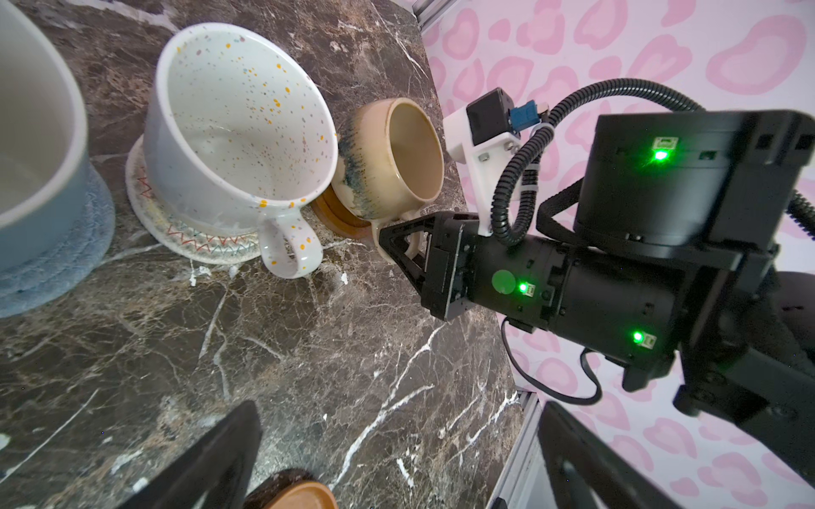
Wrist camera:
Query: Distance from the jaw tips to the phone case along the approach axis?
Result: not in this picture
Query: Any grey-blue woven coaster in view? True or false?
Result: true
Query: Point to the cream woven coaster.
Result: x=198, y=240
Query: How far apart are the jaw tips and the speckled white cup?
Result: 21.9 centimeters
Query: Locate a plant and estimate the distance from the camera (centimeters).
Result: not in the image
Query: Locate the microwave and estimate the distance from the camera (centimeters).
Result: not in this picture
